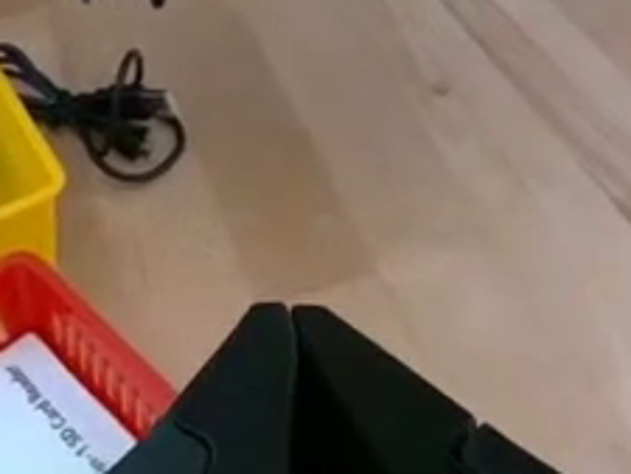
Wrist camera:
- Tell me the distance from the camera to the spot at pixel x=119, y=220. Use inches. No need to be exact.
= 14
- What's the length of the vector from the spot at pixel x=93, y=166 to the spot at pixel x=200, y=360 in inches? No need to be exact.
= 4
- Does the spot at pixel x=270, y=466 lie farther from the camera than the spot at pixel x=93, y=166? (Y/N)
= N
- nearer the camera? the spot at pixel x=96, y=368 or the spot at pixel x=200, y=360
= spot at pixel x=96, y=368
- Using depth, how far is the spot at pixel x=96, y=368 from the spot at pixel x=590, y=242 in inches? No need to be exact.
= 7
